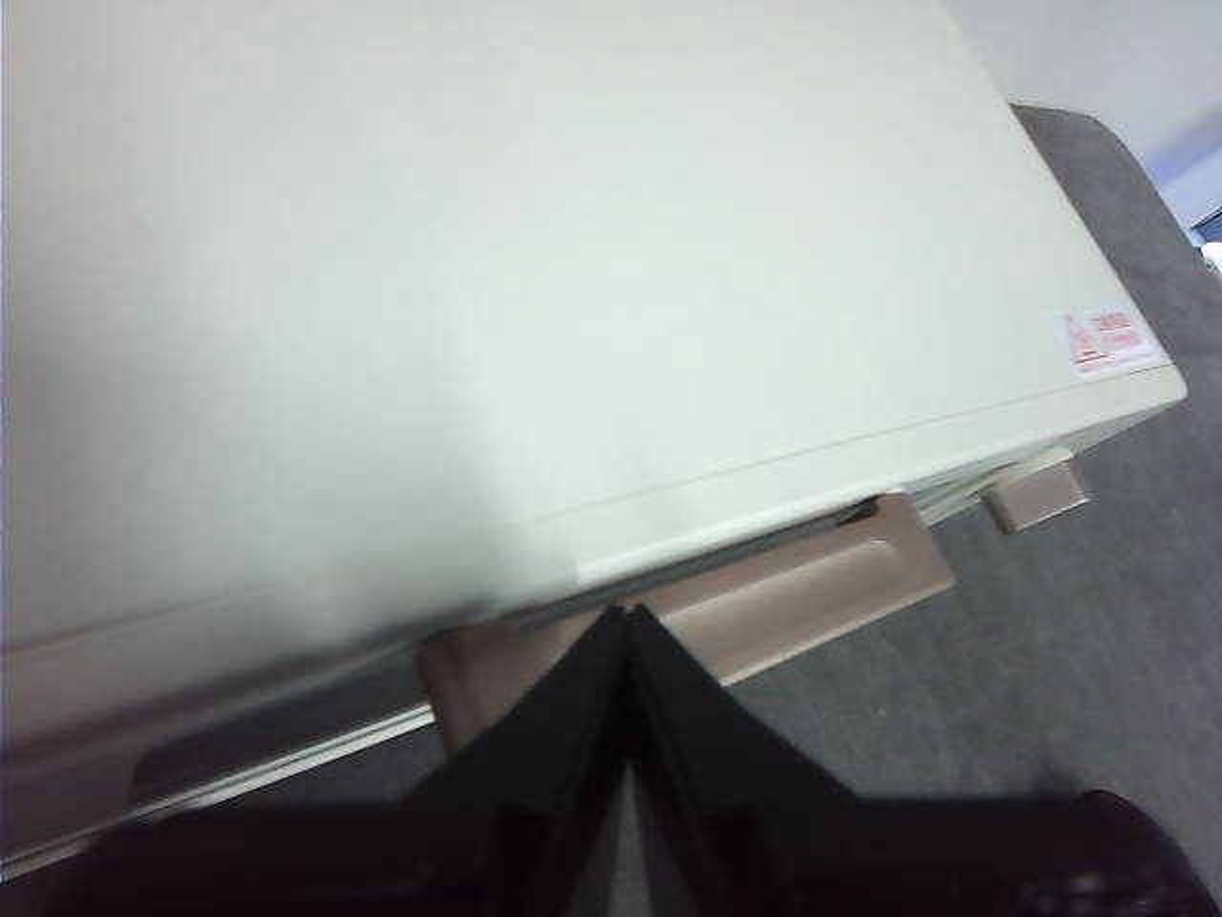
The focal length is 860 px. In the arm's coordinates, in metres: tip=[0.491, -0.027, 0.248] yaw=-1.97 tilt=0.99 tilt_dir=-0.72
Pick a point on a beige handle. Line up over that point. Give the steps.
Beige handle: pixel (749, 612)
Where the gripper would land: (575, 708)
Offset right in the image ~ 0.045 m
Offset up in the image ~ 0.031 m
Image right, in the arm's axes = (cos(yaw), sin(yaw)) = (cos(-1.97), sin(-1.97)) = (-0.389, -0.921)
Image up, in the arm's axes = (-sin(yaw), cos(yaw)) = (0.921, -0.389)
Move = offset right * image right + offset up * image up = 0.045 * (-0.389, -0.921) + 0.031 * (0.921, -0.389) = (0.011, -0.054) m
Goal = tip + move = (0.491, -0.027) + (0.011, -0.054) = (0.502, -0.081) m
Length of the move = sqrt(0.011**2 + (-0.054)**2) = 0.055 m
Lined up to begin with (within 0.02 m)? 0.055 >= 0.02, so no
